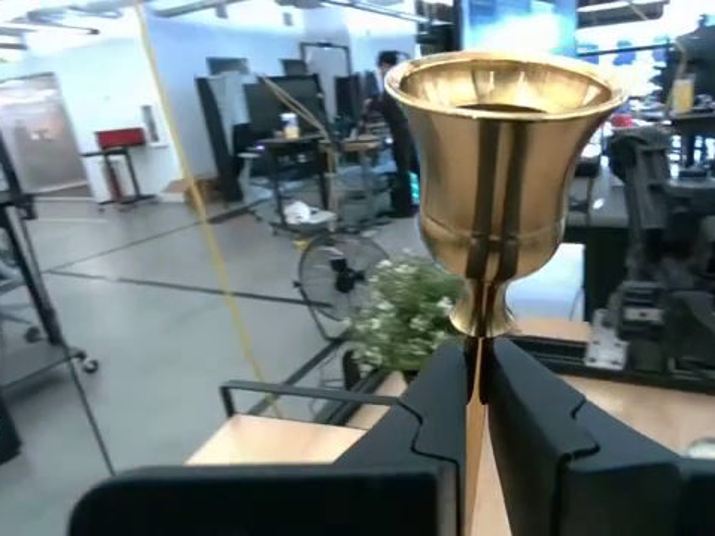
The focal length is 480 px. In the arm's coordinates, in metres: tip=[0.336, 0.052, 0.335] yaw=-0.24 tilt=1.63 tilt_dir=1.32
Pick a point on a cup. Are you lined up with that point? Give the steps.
Cup: pixel (498, 134)
Spot straight below the gripper: (468, 357)
Offset right in the picture ≈ 0.005 m
Offset up in the picture ≈ -0.024 m (measured parallel to the ground, though from here the point appears above the landing spot)
Picture right, in the arm's axes = (cos(yaw), sin(yaw)) = (cos(-0.24), sin(-0.24)) = (0.971, -0.238)
Picture up, in the arm's axes = (-sin(yaw), cos(yaw)) = (0.238, 0.971)
Move = offset right × picture right + offset up × picture up = 0.005 × (0.971, -0.238) + (-0.024) × (0.238, 0.971) = (-0.001, -0.024) m
Goal = tip + move = (0.336, 0.052) + (-0.001, -0.024) = (0.335, 0.028) m
Distance to move = √((-0.001)² + (-0.024)²) = 0.024 m
Lined up (within 0.02 m)? 0.024 ≥ 0.02, so no
